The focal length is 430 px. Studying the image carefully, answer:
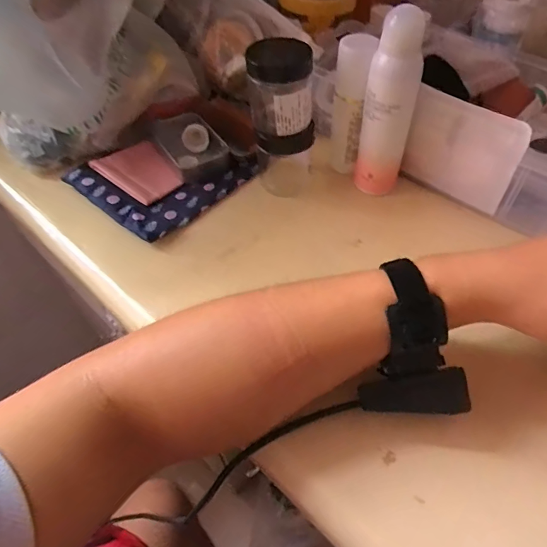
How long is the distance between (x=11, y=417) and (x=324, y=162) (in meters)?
0.358

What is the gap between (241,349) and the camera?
0.857ft

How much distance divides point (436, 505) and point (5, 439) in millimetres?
252

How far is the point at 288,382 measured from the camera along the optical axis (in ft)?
0.866

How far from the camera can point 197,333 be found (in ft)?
0.885

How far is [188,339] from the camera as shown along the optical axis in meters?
0.268

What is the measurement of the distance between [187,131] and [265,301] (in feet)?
0.944

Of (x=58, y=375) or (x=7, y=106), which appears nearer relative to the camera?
(x=58, y=375)

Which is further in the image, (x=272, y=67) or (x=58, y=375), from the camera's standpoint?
(x=272, y=67)

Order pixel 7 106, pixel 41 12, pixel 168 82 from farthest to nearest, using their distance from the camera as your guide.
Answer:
pixel 168 82
pixel 7 106
pixel 41 12

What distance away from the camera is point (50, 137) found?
0.444 metres

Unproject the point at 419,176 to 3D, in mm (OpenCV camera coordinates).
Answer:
(157, -104, 446)

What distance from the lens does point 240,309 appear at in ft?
0.903

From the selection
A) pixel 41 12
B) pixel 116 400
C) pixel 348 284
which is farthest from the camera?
pixel 41 12

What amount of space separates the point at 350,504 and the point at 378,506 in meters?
0.018

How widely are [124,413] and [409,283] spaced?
183mm

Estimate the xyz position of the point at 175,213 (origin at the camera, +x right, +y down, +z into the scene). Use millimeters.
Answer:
(-98, -61, 438)

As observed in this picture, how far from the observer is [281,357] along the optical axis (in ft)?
0.842

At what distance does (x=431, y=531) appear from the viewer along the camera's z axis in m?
0.259

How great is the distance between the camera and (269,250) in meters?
0.424

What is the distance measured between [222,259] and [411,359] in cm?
20.0

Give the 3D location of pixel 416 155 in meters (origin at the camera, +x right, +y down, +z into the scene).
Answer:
(0.149, -0.123, 0.433)

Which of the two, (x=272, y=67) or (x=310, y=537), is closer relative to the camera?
(x=272, y=67)
